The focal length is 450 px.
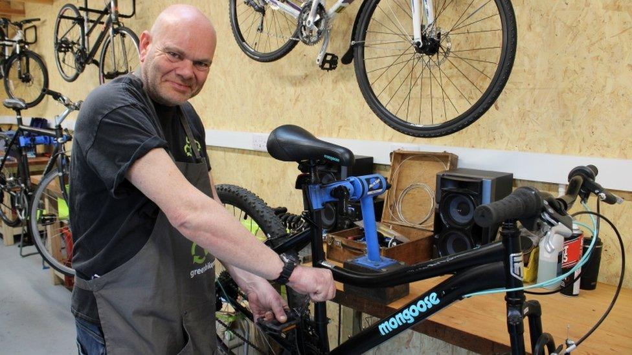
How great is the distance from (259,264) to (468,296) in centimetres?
50

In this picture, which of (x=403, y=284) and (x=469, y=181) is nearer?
(x=403, y=284)

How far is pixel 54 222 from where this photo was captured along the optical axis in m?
3.53

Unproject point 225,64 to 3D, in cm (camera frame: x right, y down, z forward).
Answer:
(-61, -76, 307)

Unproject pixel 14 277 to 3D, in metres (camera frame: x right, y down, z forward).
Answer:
(-2.49, 0.82, 3.76)

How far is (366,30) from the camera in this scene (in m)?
2.03

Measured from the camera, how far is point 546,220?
870 millimetres

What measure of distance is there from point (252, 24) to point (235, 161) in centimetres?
91

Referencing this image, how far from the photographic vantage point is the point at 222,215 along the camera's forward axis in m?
1.01

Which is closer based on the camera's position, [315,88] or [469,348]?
[469,348]

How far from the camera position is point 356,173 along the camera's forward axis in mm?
2094

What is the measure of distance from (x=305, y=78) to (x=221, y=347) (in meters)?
1.46

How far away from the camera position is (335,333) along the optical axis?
2.62 meters

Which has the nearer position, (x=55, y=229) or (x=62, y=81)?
(x=55, y=229)

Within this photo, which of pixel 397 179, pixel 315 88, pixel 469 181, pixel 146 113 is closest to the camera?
pixel 146 113

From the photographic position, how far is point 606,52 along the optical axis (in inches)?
61.9

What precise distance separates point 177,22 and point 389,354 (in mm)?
1968

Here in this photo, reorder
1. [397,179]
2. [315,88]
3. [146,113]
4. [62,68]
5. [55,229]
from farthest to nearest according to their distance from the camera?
[62,68] > [55,229] > [315,88] > [397,179] > [146,113]

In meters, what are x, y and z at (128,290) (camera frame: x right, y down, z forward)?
(-0.47, 0.28, 1.13)

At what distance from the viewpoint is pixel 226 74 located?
307cm

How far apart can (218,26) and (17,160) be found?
2.24 metres

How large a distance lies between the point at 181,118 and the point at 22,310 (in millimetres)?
2737

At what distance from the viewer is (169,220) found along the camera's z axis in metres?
1.00
